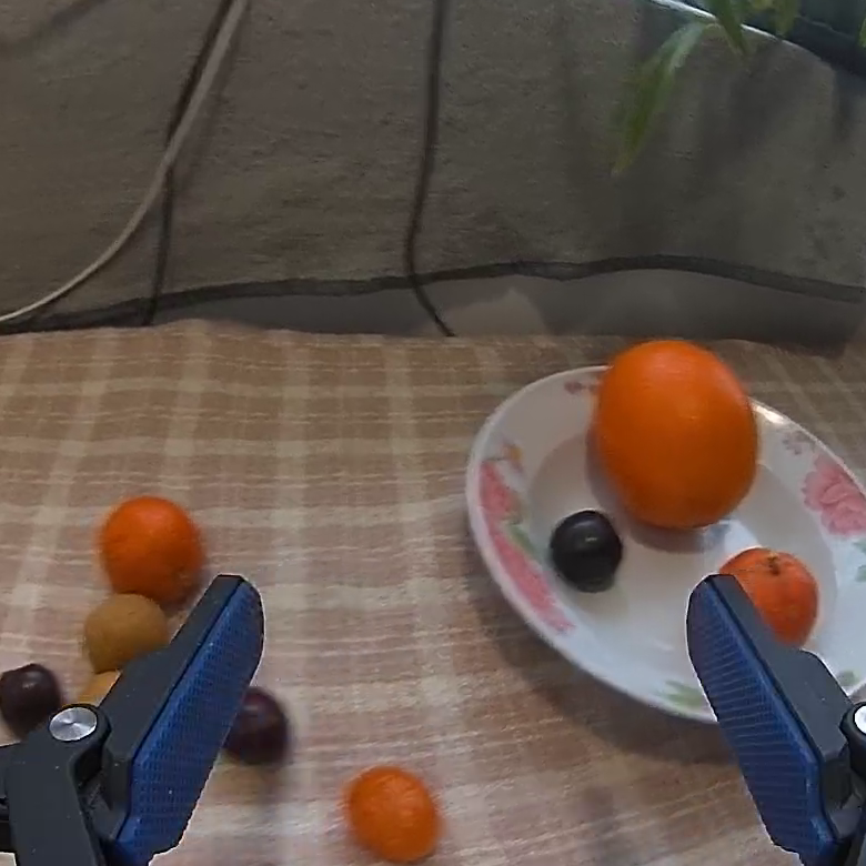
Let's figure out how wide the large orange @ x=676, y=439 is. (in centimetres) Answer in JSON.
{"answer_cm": 6.5}
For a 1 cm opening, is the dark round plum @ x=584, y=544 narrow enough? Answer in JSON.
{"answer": false}
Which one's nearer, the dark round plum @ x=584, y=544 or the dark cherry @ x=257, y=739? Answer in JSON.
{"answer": "dark cherry"}
